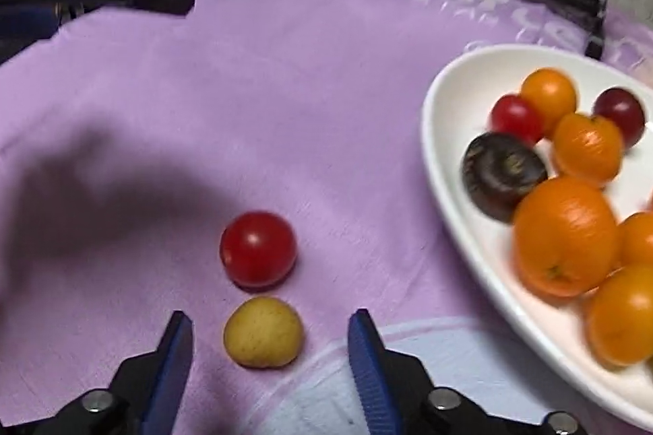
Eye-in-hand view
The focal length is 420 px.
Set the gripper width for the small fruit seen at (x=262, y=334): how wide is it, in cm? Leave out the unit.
2.7
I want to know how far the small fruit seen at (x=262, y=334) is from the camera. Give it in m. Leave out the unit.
0.130
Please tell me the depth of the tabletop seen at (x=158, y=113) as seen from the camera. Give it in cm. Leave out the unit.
24.3
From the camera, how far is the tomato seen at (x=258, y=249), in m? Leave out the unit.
0.149
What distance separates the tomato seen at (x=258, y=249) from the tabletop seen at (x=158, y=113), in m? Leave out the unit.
0.137
